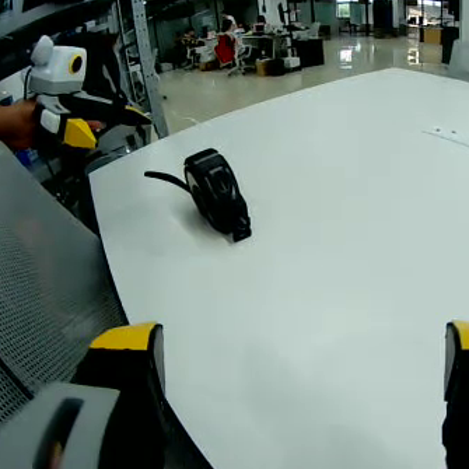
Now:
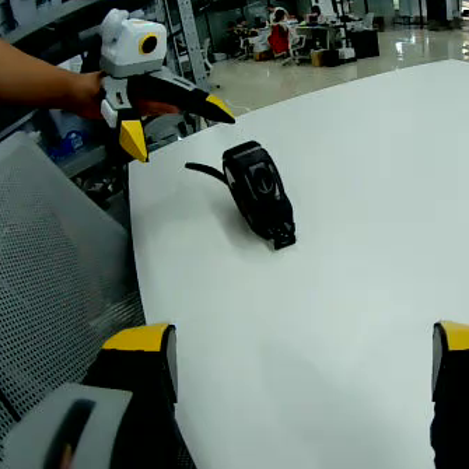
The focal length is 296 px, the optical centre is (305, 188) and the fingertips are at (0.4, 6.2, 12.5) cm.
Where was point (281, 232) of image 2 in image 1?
[238, 227]
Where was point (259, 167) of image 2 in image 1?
[218, 170]
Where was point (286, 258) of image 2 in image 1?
[245, 254]
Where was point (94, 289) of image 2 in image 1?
[74, 288]
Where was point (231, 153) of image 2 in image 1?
[192, 159]
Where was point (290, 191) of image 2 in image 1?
[244, 191]
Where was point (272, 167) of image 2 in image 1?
[228, 170]
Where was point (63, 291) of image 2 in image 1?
[44, 294]
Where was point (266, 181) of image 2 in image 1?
[224, 182]
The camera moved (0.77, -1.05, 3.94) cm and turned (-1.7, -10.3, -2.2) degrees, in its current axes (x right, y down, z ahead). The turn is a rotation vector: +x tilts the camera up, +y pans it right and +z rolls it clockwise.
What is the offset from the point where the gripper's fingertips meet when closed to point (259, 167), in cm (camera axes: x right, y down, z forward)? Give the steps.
Same point in image 1: (218, 170)
Lens distortion: too large to triangulate
Depth by eye ≈ 28.8 cm
Right of the camera = (x - centre x) · depth / focal length = (259 - 305) · 28.8 / 296 = -4.5 cm
Down from the camera = (y - centre y) · depth / focal length = (167 - 188) · 28.8 / 296 = -2.0 cm
Offset = (right, down, depth) - fingertips = (-4.5, -2.0, 28.8) - (0.4, 6.2, 12.5) = (-4.9, -8.2, 16.3) cm
Is that point where the fingertips would close? no
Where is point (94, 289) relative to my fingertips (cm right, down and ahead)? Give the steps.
Same point in image 1: (74, 288)
Lens distortion: too large to triangulate
Depth by eye ≈ 22.0 cm
Right of the camera ≈ -20.3 cm
Down from the camera ≈ 9.7 cm
Offset = (right, down, depth) - fingertips = (-20.3, 9.7, 22.0) - (0.4, 6.2, 12.5) = (-20.7, 3.5, 9.5) cm
Is that point where the fingertips would close? no
